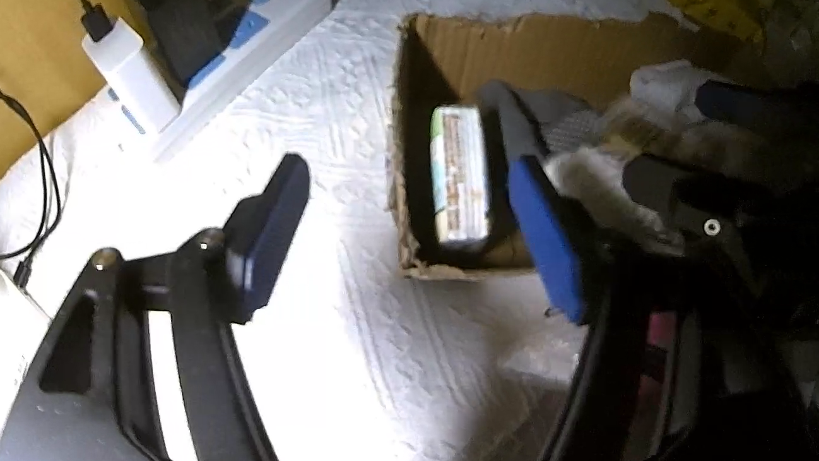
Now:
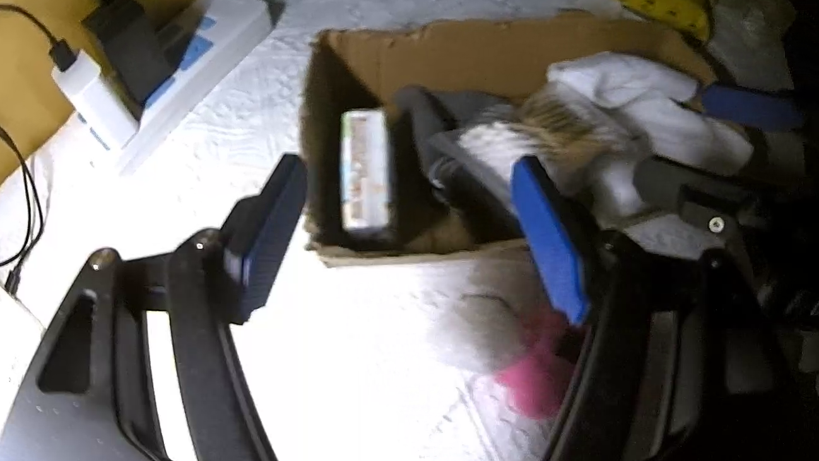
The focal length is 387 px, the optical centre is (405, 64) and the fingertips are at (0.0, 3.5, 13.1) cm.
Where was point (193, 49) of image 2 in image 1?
[246, 26]
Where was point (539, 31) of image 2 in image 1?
[627, 33]
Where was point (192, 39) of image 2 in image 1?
[244, 14]
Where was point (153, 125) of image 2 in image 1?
[196, 108]
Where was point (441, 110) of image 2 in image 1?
[526, 110]
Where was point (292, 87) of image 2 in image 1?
[357, 75]
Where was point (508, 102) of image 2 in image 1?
[590, 108]
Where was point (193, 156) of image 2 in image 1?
[242, 144]
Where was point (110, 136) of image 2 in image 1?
[146, 118]
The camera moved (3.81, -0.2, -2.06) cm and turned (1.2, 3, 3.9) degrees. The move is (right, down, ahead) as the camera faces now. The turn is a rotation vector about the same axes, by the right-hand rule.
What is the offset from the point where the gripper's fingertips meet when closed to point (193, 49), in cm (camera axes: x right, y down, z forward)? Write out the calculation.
Match in image 1: (246, 26)
Lens distortion: too large to triangulate
Estimated depth ~ 26.7 cm
Right of the camera ~ -16.4 cm
Down from the camera ~ -1.1 cm
Offset = (right, down, depth) - fingertips = (-16.4, -1.1, 26.7) - (0.0, 3.5, 13.1) = (-16.4, -4.6, 13.6) cm
Between the fingers? no
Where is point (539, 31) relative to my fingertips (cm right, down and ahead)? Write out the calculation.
Match in image 1: (627, 33)
Lens distortion: too large to triangulate
Estimated depth ~ 23.7 cm
Right of the camera ~ 8.6 cm
Down from the camera ~ -2.1 cm
Offset = (right, down, depth) - fingertips = (8.6, -2.1, 23.7) - (0.0, 3.5, 13.1) = (8.6, -5.6, 10.6) cm
Between the fingers? no
